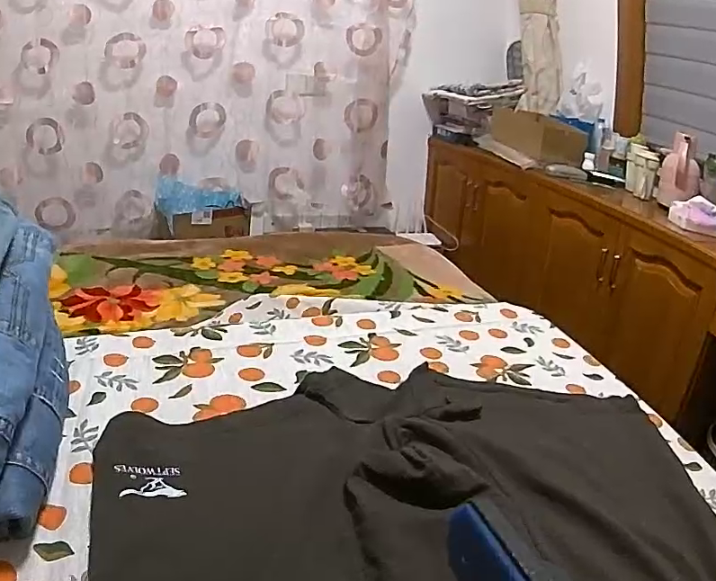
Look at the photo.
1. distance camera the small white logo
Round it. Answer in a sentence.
The small white logo sits about 0.29m away.
